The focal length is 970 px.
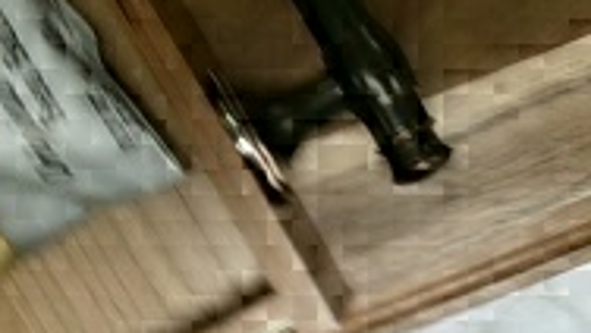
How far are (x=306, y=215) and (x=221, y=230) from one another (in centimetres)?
3.4

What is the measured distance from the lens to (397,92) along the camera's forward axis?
0.338 m

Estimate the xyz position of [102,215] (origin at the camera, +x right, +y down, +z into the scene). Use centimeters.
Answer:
(-7.6, 1.9, 40.2)

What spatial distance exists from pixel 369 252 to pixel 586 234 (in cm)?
9.2

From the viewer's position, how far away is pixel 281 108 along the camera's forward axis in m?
0.341

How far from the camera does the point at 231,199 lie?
31.3 cm

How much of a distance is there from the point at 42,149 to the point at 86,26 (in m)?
0.053

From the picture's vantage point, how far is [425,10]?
40.8cm

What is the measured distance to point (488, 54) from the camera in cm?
40.5

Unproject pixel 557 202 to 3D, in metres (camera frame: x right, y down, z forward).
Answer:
(0.110, 0.015, 0.400)

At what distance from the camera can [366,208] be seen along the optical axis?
0.407 m

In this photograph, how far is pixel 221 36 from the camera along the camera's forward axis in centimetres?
41.6

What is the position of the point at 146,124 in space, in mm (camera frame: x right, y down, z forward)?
(-53, -15, 364)

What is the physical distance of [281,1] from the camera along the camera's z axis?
414mm

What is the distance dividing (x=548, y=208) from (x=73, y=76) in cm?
19.5

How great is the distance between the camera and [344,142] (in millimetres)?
408

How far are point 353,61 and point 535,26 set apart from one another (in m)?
0.107
